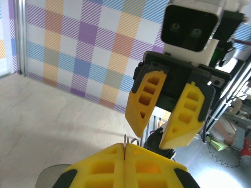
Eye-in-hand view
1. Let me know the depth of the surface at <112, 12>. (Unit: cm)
65.6 centimeters
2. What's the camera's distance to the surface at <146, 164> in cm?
7.2 centimeters
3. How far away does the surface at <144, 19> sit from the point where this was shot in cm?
63.9 centimeters
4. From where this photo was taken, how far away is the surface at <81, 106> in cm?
72.3 centimeters
